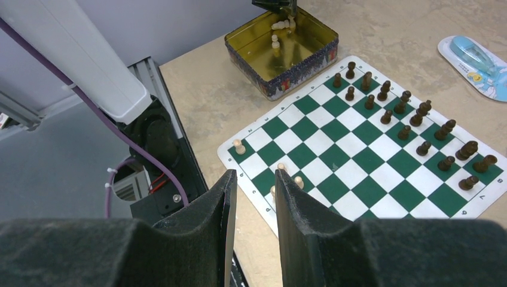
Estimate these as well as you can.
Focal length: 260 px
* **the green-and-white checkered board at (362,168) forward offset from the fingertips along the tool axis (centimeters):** 14.5
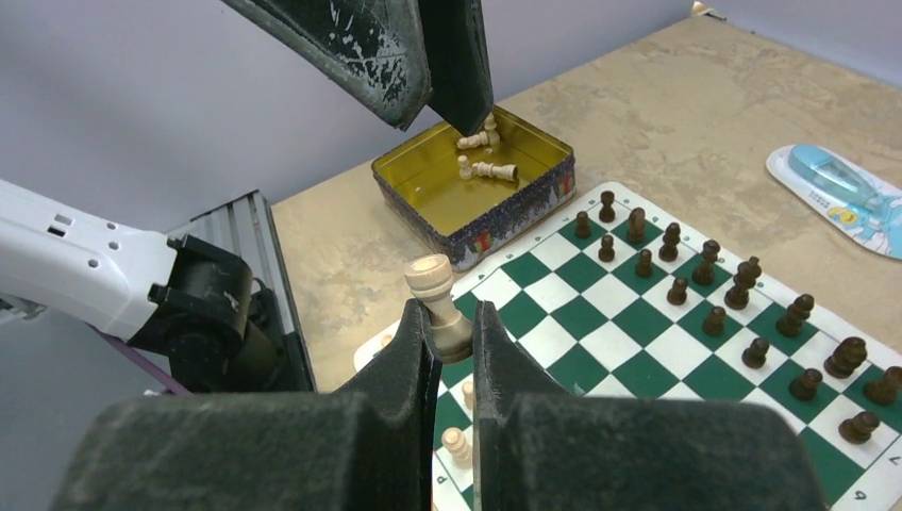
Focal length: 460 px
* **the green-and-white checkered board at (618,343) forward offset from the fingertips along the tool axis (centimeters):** 10.6
